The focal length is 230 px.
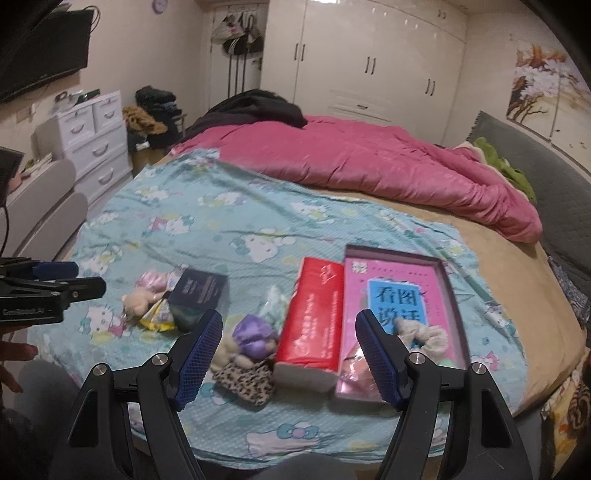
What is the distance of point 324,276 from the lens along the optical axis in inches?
12.75

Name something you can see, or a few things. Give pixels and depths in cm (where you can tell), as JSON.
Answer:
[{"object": "grey headboard", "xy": [554, 185]}, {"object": "shallow pink-lined box", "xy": [399, 256], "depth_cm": 44.7}, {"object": "leopard-print pouch", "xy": [244, 380], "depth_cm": 25.0}, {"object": "red tissue brick", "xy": [314, 318], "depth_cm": 26.8}, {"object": "grey scrunchie", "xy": [425, 334], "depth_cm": 29.9}]

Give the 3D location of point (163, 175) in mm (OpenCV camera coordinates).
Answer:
(-403, -244, 614)

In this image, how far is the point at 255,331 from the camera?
0.280m

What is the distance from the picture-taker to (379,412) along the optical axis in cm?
24.3

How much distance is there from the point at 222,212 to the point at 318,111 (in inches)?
93.54

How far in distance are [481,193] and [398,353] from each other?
38.58 inches

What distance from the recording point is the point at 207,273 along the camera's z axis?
33.2cm

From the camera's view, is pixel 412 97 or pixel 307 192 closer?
pixel 307 192

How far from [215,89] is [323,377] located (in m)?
3.576

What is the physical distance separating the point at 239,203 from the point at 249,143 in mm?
316

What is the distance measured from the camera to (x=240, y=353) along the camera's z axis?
276 mm

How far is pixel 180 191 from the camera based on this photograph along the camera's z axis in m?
0.574

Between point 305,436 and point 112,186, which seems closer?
point 305,436

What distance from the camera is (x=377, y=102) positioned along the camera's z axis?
210.2 centimetres

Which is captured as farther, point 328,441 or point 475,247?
point 475,247

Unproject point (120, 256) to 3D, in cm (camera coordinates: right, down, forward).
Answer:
(-36.4, 0.7, 38.8)

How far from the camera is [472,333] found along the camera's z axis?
33.9 centimetres
